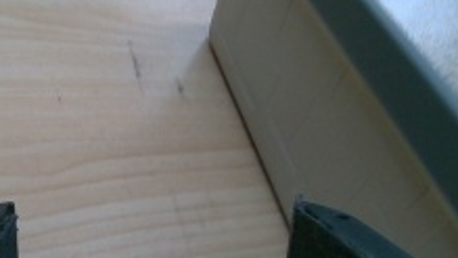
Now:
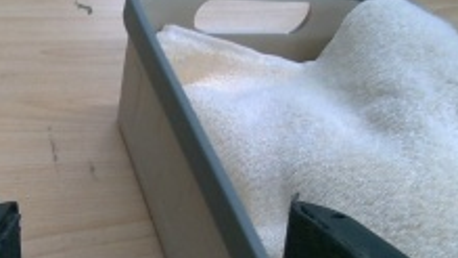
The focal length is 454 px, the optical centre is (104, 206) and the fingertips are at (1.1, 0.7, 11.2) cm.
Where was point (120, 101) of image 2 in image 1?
[212, 21]
